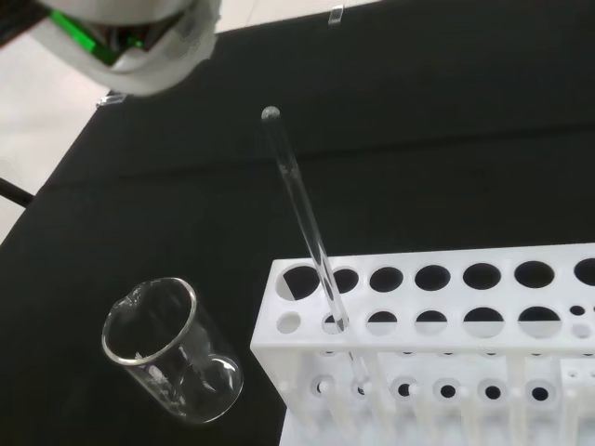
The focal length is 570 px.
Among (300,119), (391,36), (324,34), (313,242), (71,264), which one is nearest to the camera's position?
(313,242)

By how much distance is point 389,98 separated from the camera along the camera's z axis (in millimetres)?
646

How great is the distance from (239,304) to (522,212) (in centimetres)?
25.2

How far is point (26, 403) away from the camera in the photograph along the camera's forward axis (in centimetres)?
48.7

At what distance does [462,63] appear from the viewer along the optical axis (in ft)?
2.137

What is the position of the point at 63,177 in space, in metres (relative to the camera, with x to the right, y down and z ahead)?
(-0.302, -0.059, 0.729)

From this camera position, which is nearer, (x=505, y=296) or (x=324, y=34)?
(x=505, y=296)

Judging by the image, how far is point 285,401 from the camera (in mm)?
359

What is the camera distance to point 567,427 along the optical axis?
13.13 inches

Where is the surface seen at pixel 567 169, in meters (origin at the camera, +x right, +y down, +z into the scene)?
(0.230, -0.047, 0.495)

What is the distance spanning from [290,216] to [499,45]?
32.5 cm

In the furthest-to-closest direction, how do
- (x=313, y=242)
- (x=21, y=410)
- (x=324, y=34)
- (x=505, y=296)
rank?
(x=324, y=34), (x=21, y=410), (x=505, y=296), (x=313, y=242)

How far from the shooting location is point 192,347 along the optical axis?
378mm

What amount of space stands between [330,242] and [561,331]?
245 millimetres

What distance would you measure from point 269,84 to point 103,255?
311 millimetres

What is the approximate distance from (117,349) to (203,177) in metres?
0.295

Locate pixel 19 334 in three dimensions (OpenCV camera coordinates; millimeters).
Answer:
(-268, 107, 548)

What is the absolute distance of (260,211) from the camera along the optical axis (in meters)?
0.572

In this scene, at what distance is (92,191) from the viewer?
0.688 meters

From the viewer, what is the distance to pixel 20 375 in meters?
0.511

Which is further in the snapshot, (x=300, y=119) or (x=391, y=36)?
(x=391, y=36)

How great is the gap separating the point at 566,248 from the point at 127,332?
0.950ft

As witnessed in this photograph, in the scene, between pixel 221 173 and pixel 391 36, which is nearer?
pixel 221 173
